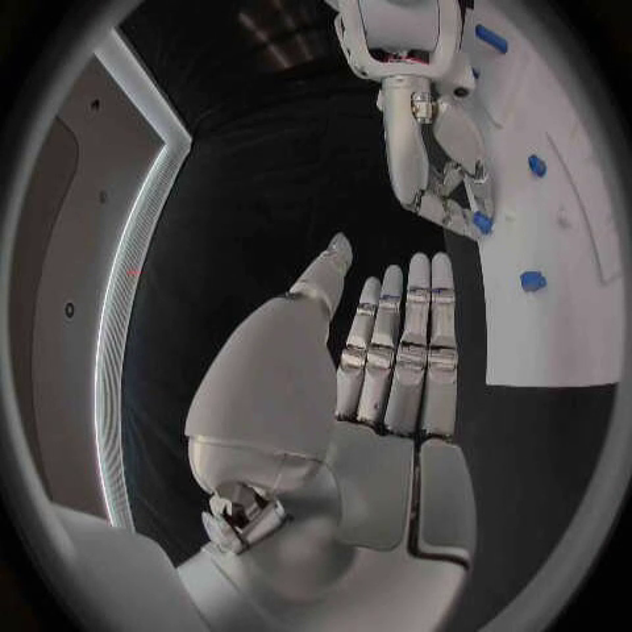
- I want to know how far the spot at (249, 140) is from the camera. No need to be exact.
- 90 cm
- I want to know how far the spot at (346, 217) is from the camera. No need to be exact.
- 68 cm
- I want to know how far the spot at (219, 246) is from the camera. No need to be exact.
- 72 cm
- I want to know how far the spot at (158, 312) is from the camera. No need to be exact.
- 66 cm
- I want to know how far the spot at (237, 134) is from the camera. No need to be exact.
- 94 cm
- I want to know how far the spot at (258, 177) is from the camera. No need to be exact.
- 80 cm
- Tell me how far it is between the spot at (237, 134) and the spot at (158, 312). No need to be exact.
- 104 cm
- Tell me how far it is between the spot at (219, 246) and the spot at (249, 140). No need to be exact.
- 67 cm
